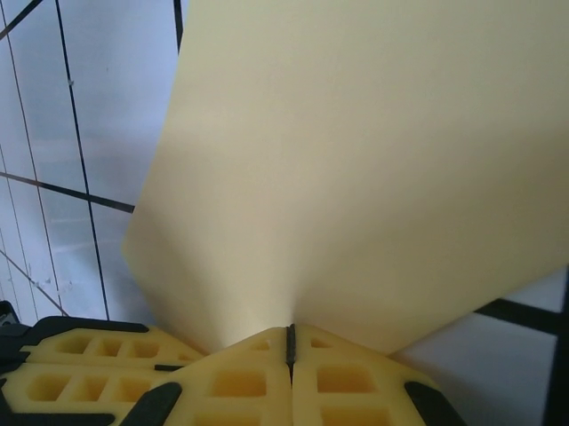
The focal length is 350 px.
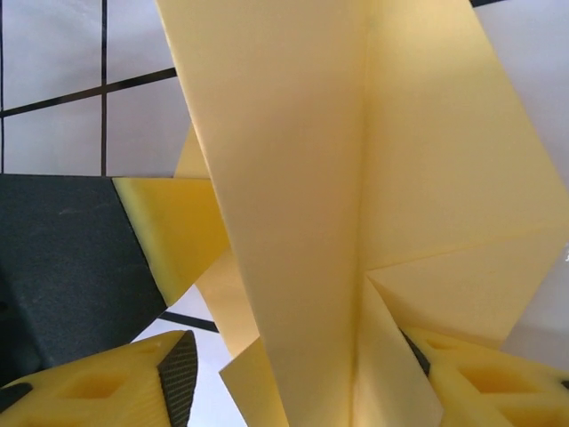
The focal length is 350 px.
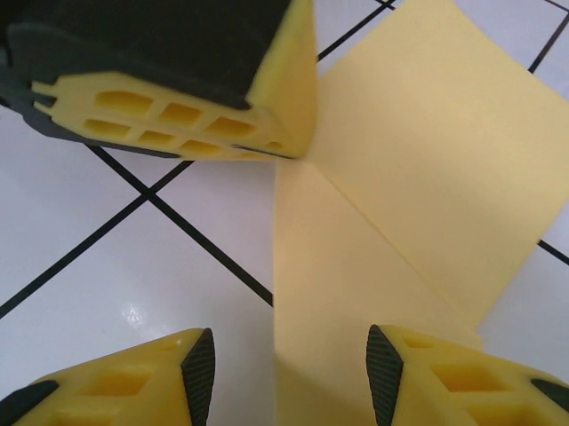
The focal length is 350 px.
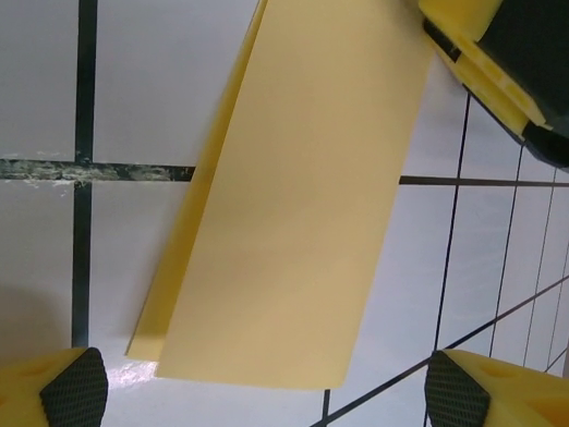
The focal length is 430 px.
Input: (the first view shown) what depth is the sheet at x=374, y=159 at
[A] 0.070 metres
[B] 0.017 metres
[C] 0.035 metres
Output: A
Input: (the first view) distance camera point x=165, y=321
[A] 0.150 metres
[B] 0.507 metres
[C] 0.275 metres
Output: A
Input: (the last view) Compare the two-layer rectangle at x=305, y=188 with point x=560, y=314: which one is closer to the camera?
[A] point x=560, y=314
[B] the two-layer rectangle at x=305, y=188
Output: B
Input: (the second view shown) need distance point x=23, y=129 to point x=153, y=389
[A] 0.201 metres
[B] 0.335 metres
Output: A
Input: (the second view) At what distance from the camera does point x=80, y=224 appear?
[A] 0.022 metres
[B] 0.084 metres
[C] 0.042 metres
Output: B
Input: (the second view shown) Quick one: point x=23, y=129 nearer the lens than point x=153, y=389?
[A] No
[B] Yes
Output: A
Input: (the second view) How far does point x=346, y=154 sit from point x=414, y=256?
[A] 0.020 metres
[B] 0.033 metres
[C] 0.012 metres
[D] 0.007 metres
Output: B
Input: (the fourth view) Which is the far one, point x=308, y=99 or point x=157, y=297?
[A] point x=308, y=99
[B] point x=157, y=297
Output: A
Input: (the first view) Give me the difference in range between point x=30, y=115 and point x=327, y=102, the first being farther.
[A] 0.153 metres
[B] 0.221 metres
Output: A
